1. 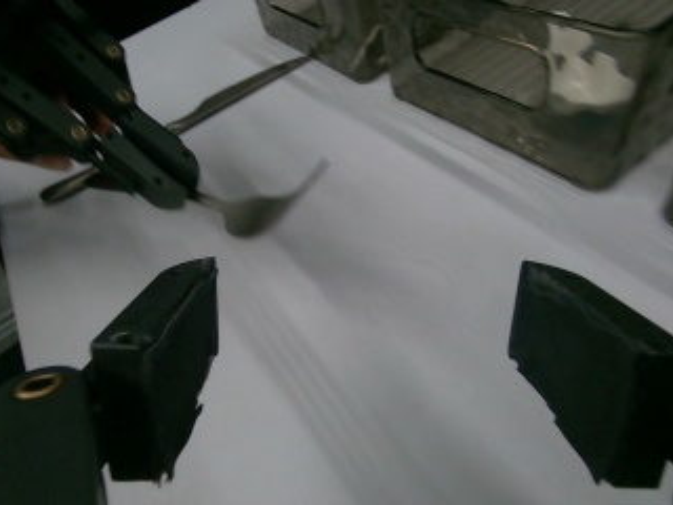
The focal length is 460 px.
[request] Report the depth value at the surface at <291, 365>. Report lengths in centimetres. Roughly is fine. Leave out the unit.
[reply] 20
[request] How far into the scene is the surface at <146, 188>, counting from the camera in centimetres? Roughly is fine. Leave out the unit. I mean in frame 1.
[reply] 19
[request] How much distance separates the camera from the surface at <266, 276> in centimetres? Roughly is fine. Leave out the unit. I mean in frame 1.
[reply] 23
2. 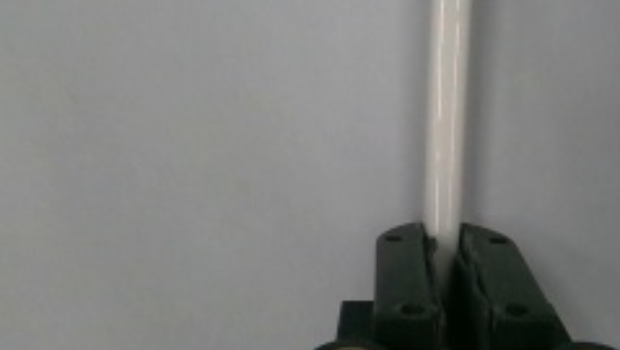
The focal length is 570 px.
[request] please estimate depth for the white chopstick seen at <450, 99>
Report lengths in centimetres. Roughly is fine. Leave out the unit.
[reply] 11
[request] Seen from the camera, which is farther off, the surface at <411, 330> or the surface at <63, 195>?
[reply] surface at <63, 195>
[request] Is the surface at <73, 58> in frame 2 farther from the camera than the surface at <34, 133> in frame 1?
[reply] no
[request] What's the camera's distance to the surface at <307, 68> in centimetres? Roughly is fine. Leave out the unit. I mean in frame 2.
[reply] 11
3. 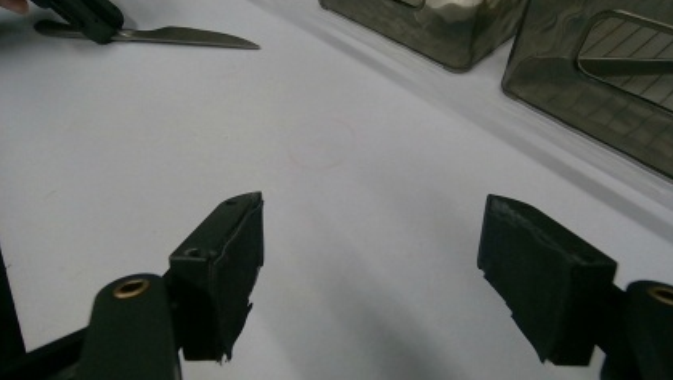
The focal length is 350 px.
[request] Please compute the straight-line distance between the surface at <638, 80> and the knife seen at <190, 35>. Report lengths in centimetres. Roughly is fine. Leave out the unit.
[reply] 30
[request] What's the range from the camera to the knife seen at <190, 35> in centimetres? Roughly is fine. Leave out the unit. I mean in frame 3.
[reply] 29
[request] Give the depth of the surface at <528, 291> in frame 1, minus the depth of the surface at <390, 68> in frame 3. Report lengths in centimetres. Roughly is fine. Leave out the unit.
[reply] -14
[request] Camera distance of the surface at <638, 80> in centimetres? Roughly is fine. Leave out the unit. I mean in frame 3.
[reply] 15
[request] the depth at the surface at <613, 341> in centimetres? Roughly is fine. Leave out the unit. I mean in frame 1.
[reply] 7
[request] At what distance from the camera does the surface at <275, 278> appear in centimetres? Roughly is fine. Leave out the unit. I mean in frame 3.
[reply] 16
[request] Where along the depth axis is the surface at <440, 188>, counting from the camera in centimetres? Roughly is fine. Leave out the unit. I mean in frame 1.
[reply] 24
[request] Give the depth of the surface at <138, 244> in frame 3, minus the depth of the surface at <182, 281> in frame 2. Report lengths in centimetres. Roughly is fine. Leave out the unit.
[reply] 6
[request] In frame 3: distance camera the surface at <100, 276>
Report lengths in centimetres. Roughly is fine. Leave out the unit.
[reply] 17
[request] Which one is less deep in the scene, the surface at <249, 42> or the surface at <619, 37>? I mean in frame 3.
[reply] surface at <619, 37>
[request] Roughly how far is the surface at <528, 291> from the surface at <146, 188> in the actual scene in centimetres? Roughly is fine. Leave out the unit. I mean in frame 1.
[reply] 16
